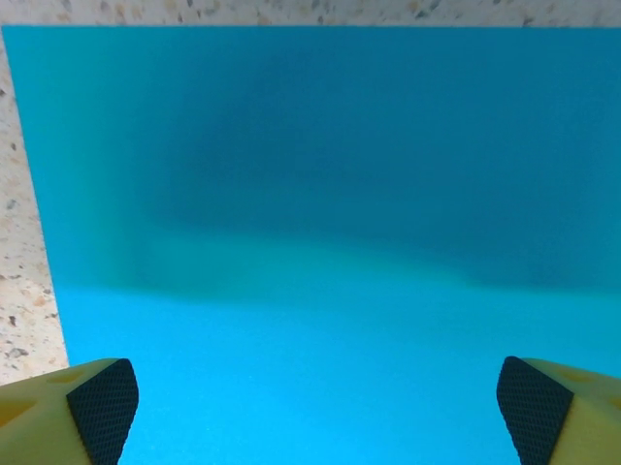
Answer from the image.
(1) Between the surface at [255, 36] and the surface at [482, 342], which is further from where the shot was taken? Tell me briefly.
Solution: The surface at [482, 342] lies farther out.
(2) Please report the distance between the lens and the surface at [171, 257]. Tell me briefly.
Solution: The camera is 0.115m from the surface at [171, 257].
(3) I need to know which is nearer the camera, the surface at [122, 391] or the surface at [531, 336]. Tell me briefly.
Solution: The surface at [122, 391], it seems.
(4) Estimate the camera's range to the surface at [605, 444]. Tell me briefly.
Solution: Maybe 0.061m.
